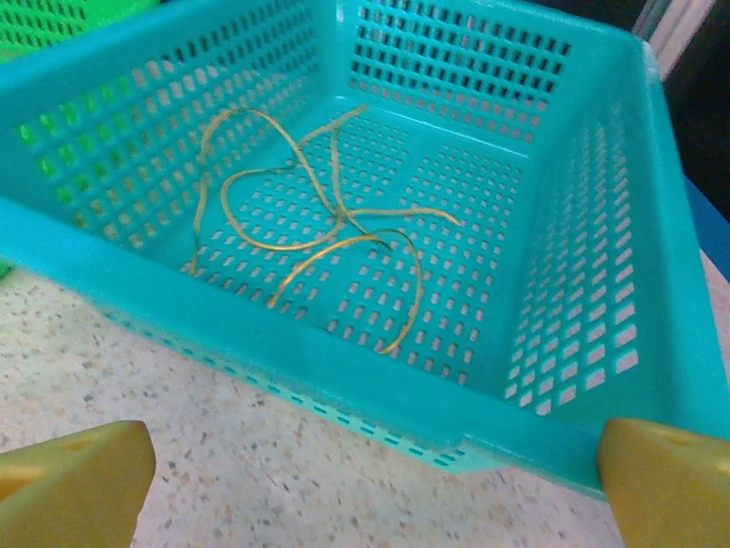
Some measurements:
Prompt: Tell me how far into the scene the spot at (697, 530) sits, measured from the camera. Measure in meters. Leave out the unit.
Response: 0.067

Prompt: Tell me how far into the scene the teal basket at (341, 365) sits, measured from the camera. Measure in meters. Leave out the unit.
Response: 0.110

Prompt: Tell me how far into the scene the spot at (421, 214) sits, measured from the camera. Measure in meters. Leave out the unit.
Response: 0.304

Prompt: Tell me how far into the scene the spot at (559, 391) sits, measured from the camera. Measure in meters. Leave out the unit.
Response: 0.168

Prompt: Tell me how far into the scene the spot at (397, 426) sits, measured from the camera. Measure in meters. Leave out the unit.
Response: 0.104

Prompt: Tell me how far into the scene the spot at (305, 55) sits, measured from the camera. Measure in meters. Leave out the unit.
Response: 0.343

